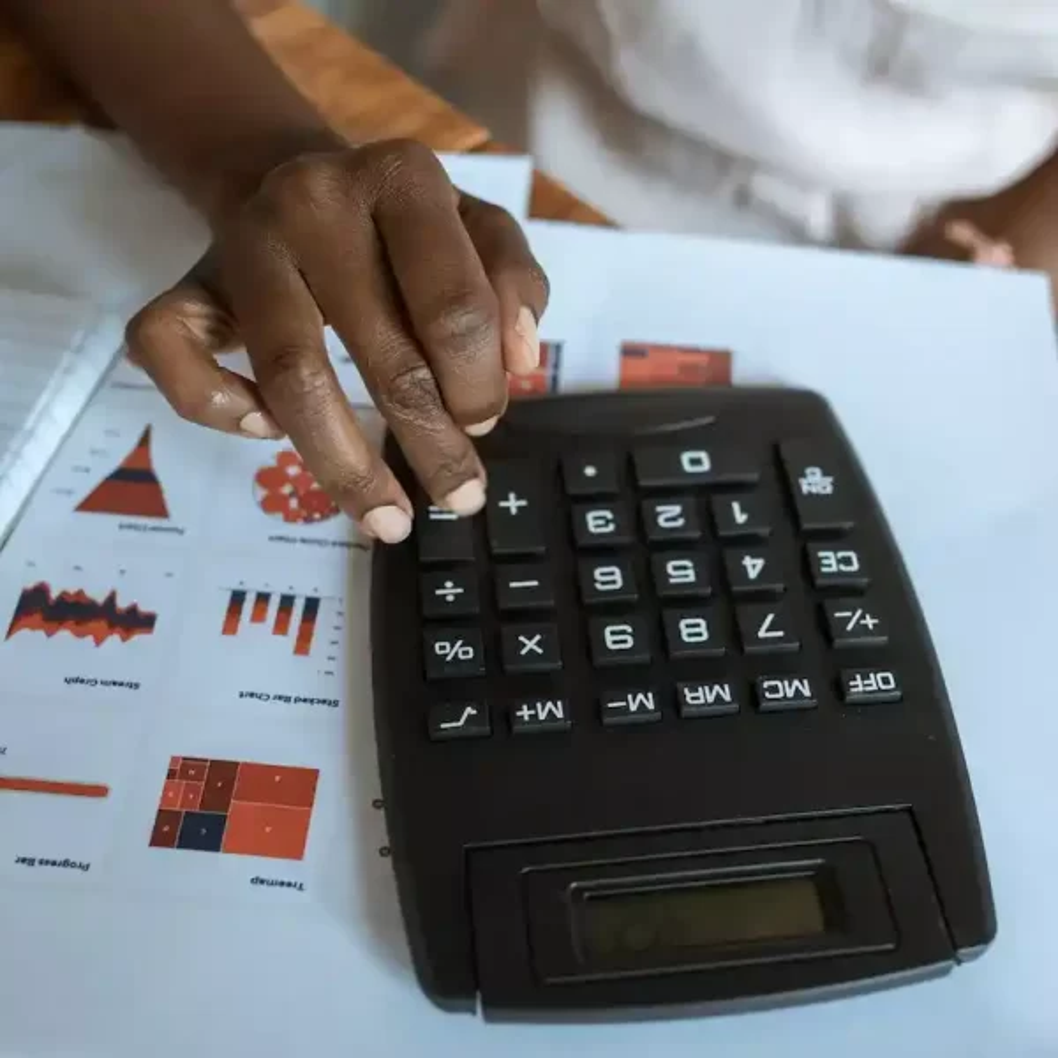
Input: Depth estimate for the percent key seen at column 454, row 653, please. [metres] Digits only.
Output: 0.51
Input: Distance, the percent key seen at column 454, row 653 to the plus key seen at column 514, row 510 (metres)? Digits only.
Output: 0.05
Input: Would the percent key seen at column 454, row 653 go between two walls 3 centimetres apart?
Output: Yep.
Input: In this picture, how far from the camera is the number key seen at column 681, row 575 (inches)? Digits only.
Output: 21
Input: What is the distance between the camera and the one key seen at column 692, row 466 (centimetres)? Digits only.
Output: 55
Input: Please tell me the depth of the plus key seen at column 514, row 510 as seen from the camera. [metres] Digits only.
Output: 0.54
